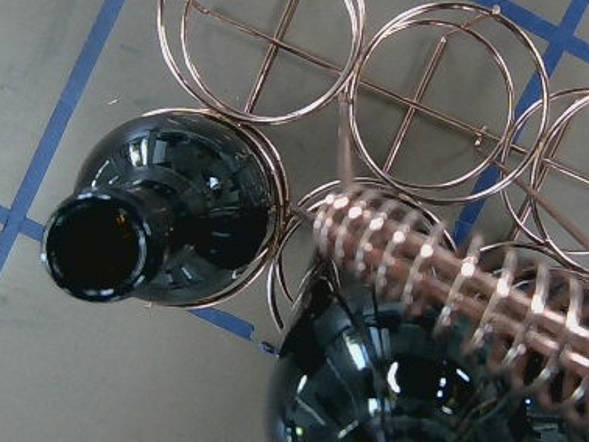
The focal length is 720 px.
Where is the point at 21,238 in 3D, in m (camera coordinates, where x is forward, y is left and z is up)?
(0.440, 0.160, -0.010)

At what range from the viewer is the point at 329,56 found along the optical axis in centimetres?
41.2

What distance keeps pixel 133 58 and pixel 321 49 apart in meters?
0.108

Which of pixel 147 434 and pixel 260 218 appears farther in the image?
pixel 147 434

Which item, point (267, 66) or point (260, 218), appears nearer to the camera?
point (260, 218)

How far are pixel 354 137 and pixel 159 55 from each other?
12.1cm

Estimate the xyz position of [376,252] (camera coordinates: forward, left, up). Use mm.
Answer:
(116, -13, -5)

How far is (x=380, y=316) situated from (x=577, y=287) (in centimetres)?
7.6

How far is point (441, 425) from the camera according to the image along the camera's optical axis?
16.5 cm

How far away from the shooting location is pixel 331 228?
12.1cm

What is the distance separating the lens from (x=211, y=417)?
17.78 inches

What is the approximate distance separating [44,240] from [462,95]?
292 mm

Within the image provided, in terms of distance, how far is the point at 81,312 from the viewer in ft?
1.460

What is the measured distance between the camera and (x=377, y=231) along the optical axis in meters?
0.116

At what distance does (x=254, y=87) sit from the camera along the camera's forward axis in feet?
1.365

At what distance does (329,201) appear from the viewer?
0.122 metres

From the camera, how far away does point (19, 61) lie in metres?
0.422

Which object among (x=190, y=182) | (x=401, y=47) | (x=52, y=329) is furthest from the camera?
(x=52, y=329)

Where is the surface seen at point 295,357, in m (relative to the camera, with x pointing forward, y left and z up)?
(0.196, 0.000, -0.037)

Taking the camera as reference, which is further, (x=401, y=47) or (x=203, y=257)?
(x=401, y=47)

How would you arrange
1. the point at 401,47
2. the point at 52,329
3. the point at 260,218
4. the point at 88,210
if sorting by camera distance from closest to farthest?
the point at 88,210 < the point at 260,218 < the point at 401,47 < the point at 52,329

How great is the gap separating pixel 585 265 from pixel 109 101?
297 millimetres

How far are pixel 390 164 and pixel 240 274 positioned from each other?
17.3 centimetres
